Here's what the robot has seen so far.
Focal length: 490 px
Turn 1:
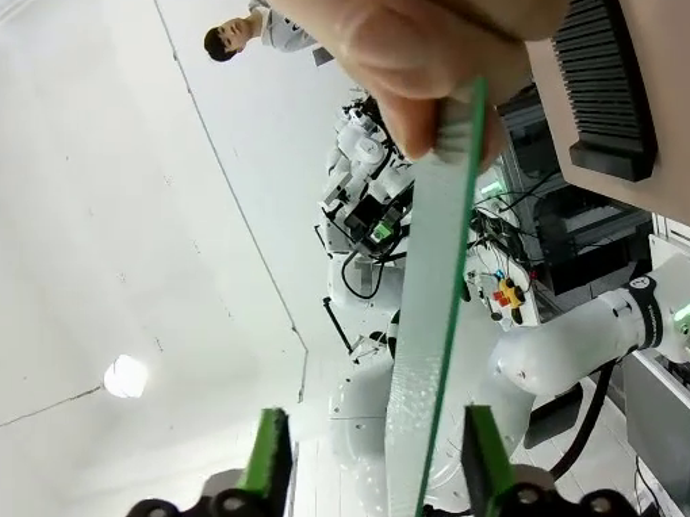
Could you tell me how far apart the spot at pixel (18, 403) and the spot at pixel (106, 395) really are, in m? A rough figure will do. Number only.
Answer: 1.2
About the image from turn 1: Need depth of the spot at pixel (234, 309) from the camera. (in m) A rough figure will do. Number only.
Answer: 5.2
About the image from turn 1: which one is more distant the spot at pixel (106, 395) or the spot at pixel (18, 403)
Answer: spot at pixel (106, 395)
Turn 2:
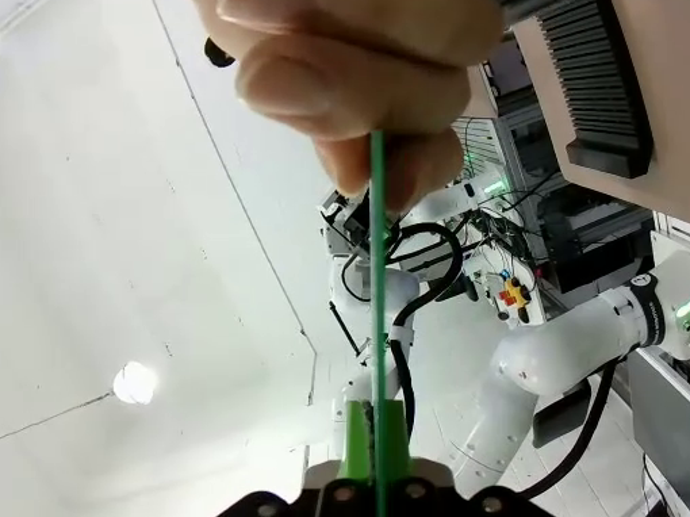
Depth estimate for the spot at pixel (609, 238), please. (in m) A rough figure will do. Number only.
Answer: 1.9
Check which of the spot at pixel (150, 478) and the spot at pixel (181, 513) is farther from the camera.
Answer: spot at pixel (150, 478)
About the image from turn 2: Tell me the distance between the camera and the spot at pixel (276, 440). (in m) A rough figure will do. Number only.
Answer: 4.3
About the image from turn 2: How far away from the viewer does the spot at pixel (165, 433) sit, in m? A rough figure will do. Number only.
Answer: 5.0
